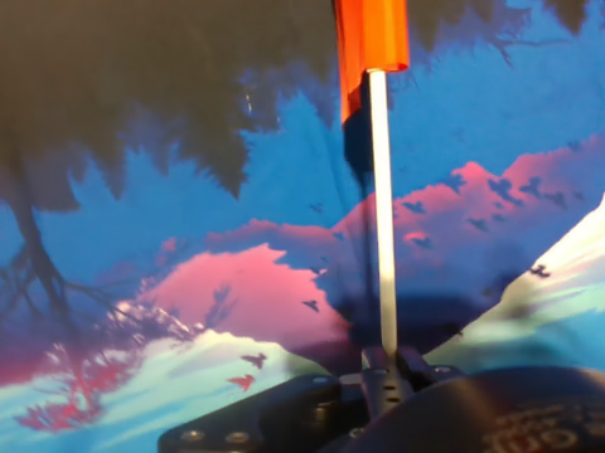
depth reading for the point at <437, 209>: 0.43 meters
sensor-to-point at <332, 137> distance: 0.43 meters
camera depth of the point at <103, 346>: 0.44 meters
